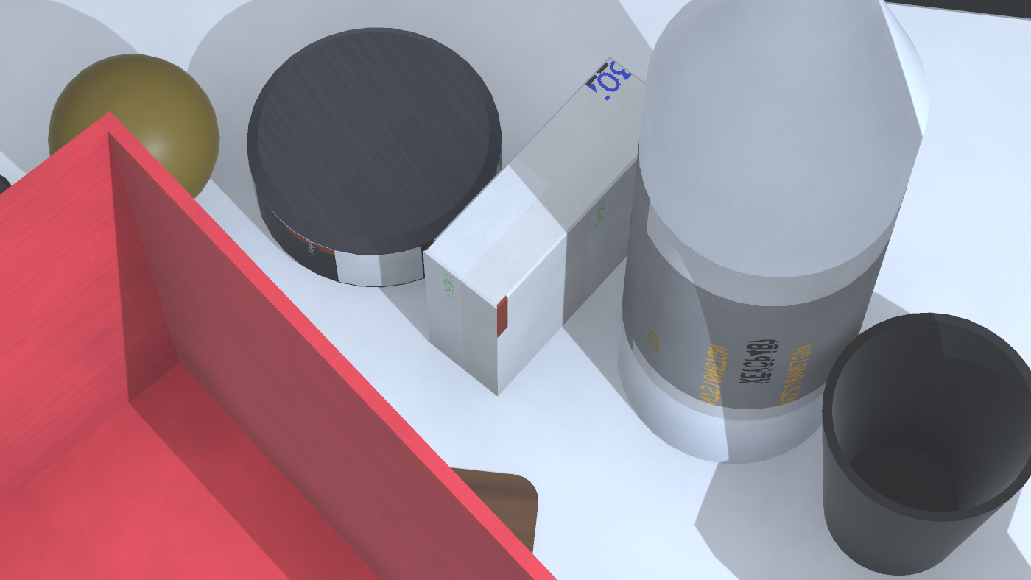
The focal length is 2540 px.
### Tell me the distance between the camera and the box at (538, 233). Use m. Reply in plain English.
Estimated at 0.787 m.

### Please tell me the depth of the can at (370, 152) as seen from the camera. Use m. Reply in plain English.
Maybe 0.842 m.

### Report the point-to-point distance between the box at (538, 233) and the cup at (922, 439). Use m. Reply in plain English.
About 0.147 m apart.

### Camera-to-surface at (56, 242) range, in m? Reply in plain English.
The depth is 0.719 m.

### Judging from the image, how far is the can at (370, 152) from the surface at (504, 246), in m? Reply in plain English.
I'd say 0.079 m.

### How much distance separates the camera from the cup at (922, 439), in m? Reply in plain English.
0.827 m, roughly.

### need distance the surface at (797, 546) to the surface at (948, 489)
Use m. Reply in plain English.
Estimated: 0.053 m.

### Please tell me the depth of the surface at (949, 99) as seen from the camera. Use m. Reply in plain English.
Approximately 0.891 m.

